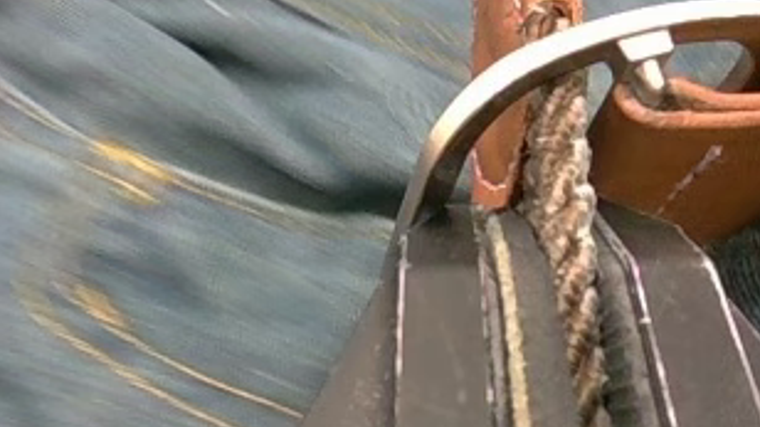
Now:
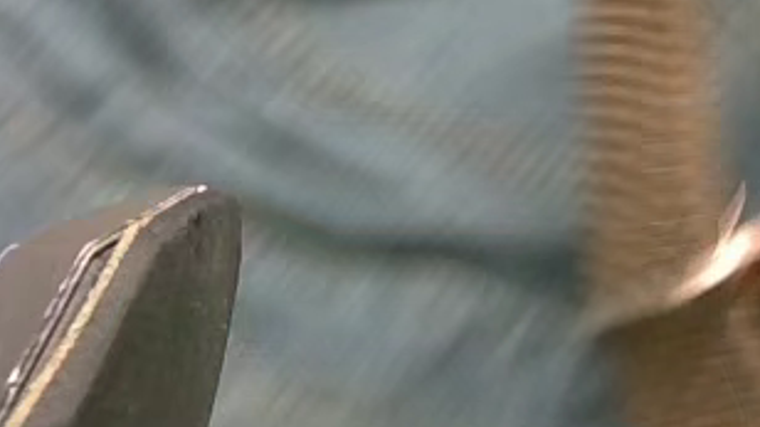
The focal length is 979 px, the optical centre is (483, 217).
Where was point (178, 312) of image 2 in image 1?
on the gripper
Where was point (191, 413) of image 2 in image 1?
on the gripper
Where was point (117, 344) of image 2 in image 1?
on the gripper
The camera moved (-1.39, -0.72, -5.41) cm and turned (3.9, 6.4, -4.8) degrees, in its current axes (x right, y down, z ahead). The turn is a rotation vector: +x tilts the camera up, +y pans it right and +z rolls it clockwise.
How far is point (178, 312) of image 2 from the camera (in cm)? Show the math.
Match in image 1: it moves with the camera, so can't triangulate
Depth by eye ~ 7.1 cm
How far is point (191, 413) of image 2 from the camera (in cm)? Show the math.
Match in image 1: it moves with the camera, so can't triangulate
Depth by eye ~ 7.6 cm
